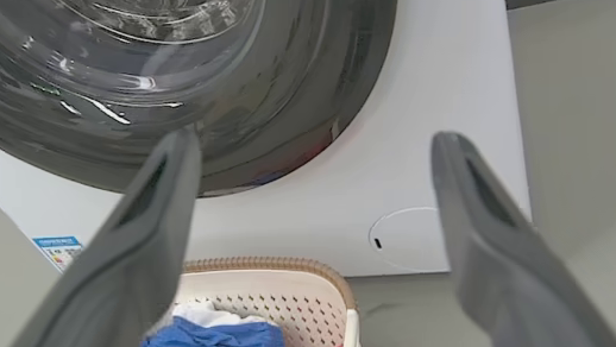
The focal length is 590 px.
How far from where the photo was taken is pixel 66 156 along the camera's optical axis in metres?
0.583

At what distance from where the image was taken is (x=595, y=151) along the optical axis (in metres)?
0.773

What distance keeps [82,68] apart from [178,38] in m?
0.108

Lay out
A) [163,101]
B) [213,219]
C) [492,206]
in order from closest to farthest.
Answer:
[492,206] → [163,101] → [213,219]

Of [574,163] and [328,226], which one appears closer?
[328,226]

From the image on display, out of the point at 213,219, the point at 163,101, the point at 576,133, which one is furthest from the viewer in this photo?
the point at 576,133

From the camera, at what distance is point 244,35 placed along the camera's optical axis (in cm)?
50.4

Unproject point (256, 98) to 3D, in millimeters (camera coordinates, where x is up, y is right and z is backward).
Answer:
(65, -44, -492)

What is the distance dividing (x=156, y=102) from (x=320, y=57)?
194 millimetres

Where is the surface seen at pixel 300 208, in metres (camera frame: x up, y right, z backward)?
(-0.035, -0.009, -0.632)

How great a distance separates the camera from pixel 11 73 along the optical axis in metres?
0.551

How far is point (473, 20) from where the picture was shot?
44.1 cm

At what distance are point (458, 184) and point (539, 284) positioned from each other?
0.023m

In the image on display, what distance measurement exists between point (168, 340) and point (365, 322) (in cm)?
22.5

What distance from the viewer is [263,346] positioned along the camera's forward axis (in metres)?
0.622

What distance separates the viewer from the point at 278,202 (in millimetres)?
631

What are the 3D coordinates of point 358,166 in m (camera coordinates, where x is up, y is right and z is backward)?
(0.008, 0.048, -0.574)

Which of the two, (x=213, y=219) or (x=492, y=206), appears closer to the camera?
(x=492, y=206)

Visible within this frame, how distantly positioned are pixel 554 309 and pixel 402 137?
0.467 meters

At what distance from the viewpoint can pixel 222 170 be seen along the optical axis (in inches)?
21.14

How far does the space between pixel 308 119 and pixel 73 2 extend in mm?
265

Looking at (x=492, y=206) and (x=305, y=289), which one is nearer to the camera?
(x=492, y=206)

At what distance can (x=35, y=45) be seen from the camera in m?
0.561
